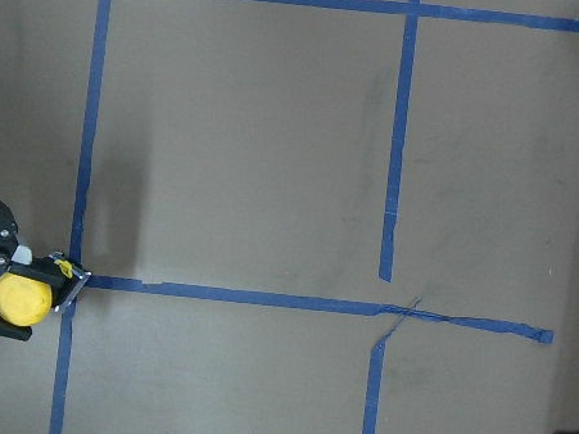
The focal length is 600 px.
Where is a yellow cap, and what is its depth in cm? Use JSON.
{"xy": [21, 299], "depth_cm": 38.4}
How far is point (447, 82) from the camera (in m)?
0.466
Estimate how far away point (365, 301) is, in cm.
46.5
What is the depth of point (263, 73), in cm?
46.7
